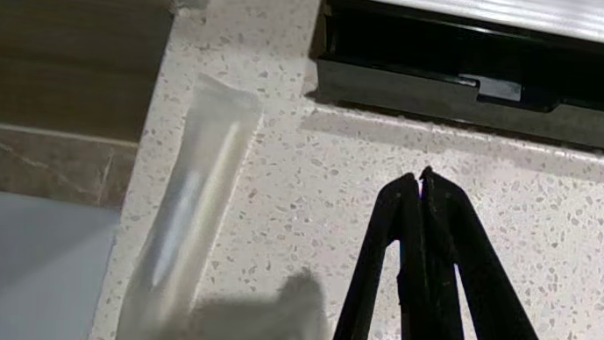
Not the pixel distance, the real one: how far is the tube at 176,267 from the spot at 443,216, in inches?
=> It's about 8.7 inches.
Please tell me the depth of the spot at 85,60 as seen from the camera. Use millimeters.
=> That's 471 millimeters.
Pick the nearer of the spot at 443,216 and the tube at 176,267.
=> The spot at 443,216 is closer to the camera.
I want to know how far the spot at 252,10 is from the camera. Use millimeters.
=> 378 millimeters from the camera.
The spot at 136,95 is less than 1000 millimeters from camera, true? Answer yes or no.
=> yes
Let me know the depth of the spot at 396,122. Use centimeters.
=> Roughly 34.5 centimeters.
